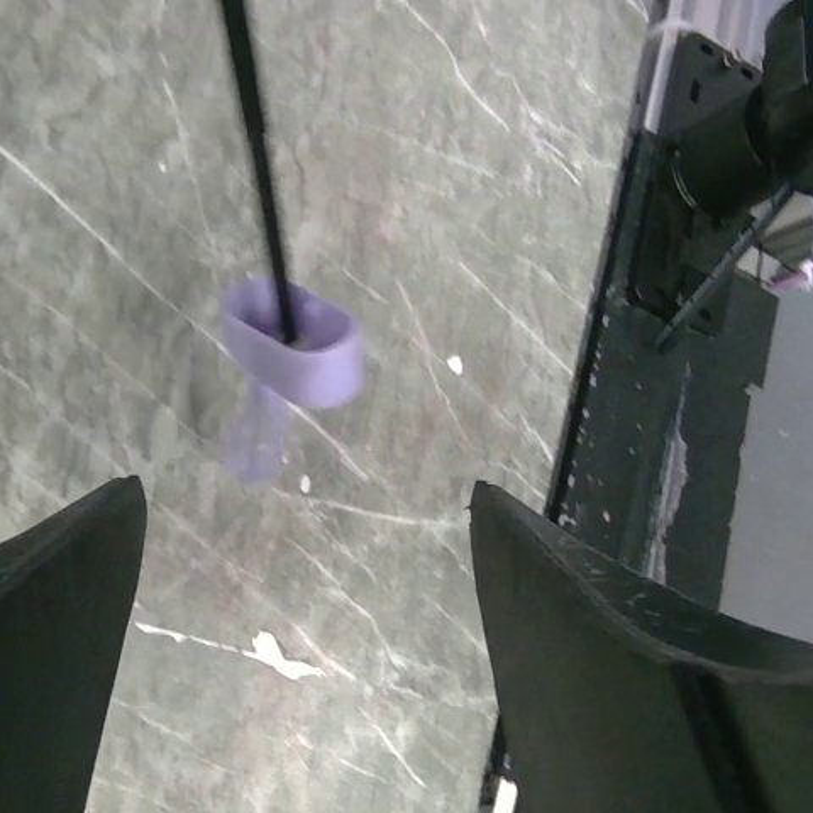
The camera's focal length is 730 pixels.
Is the arm lined up on the black shaft at <287, 322>, give or take 15 mm?
=> nope
how much further forward from the gripper tips to the black shaft at <287, 322>
Roughly is fine.
=> approximately 87 mm
